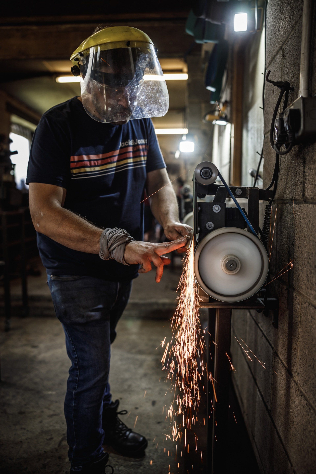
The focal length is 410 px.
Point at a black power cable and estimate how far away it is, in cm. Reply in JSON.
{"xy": [282, 92], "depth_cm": 130.7}
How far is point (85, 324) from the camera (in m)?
1.534
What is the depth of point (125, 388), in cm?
228.9
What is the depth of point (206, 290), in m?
1.255
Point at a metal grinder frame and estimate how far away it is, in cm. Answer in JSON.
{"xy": [221, 308], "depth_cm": 133.5}
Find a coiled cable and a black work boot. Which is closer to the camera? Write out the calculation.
Coiled cable: pixel (266, 226), depth ≈ 140.1 cm
Black work boot: pixel (121, 433), depth ≈ 181.6 cm
Compare the depths: 140.1 < 181.6
Answer: coiled cable
